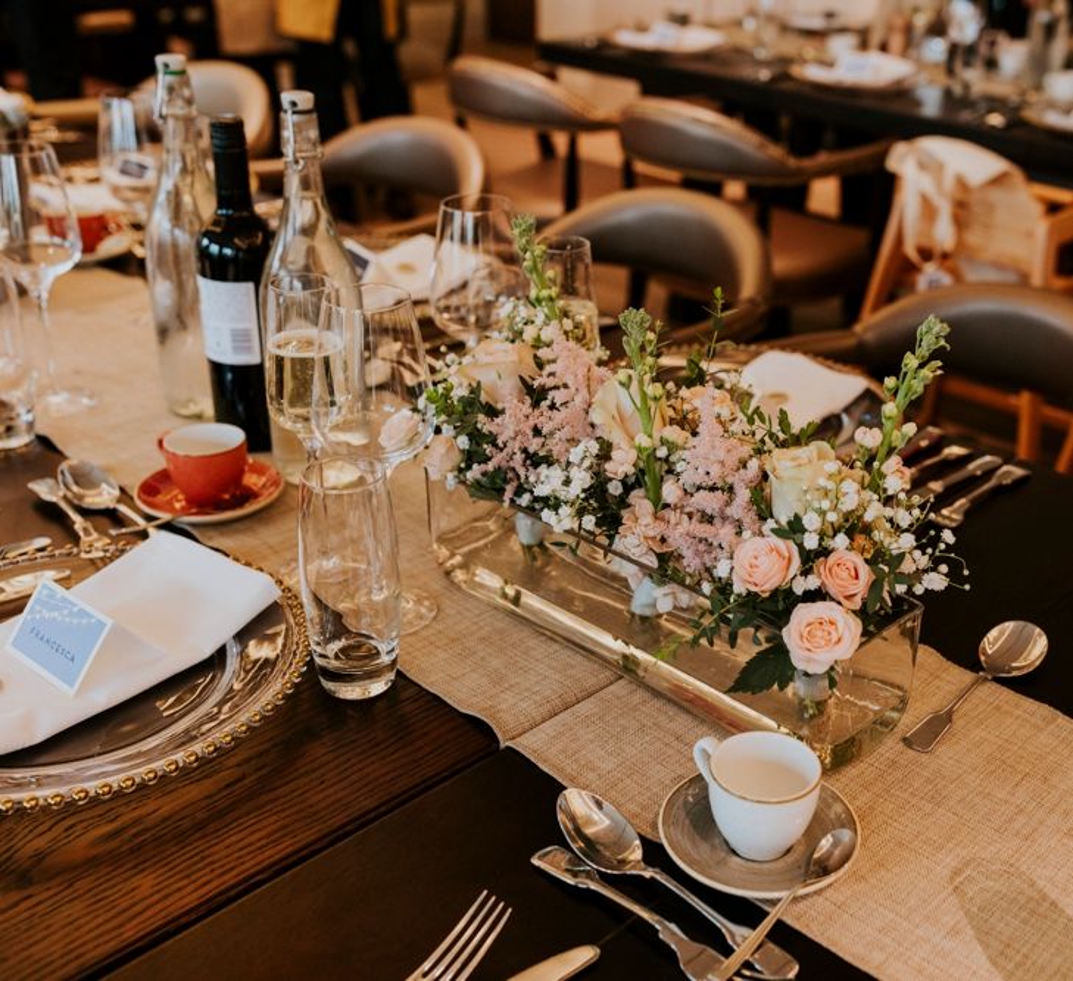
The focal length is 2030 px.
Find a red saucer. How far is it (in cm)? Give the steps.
Location: (220, 512)
Endpoints: (139, 503), (281, 490)
Size in pixels = √((281 − 139)² + (503 − 490)²) = 143 px
Real size ≈ 10.9 cm
Depth = focal length × real size / size in pixels = 2030 × 10.9 / 143 = 154.7 cm
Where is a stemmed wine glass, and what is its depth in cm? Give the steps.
Location: (374, 391)
Endpoints: (359, 286), (406, 633)
Size in pixels = √((406 − 359)² + (633 − 286)²) = 350 px
Real size ≈ 23.4 cm
Depth = focal length × real size / size in pixels = 2030 × 23.4 / 350 = 135.7 cm
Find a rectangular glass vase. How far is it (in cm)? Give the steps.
Location: (632, 640)
Endpoints: (433, 534), (892, 724)
Size in pixels = √((892 − 433)² + (724 − 534)²) = 497 px
Real size ≈ 32.6 cm
Depth = focal length × real size / size in pixels = 2030 × 32.6 / 497 = 133.2 cm
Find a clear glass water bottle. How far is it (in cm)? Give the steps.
Location: (302, 234)
Endpoints: (296, 481), (308, 93)
Size in pixels = √((308 − 296)² + (481 − 93)²) = 388 px
Real size ≈ 30.5 cm
Depth = focal length × real size / size in pixels = 2030 × 30.5 / 388 = 159.6 cm
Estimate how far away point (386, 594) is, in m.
1.28
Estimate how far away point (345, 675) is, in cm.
129.5
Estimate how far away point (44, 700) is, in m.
1.25
